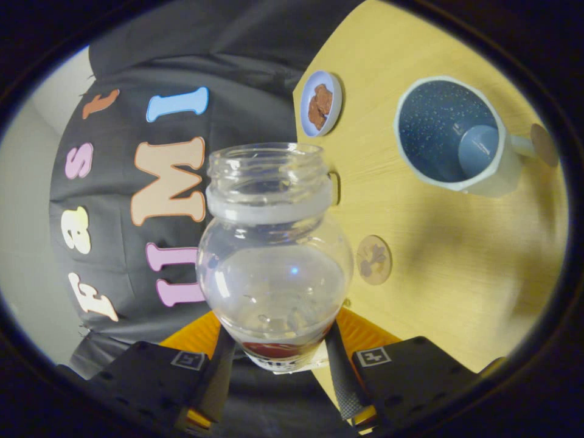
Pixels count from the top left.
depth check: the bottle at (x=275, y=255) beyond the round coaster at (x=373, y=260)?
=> no
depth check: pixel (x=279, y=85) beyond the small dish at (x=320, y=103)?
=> yes
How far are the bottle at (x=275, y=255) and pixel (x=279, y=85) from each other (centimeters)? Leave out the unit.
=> 87.3
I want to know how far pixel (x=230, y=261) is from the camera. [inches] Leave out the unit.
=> 2.7
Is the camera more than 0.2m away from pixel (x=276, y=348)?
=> no
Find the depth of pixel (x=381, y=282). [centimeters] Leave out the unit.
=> 26.4
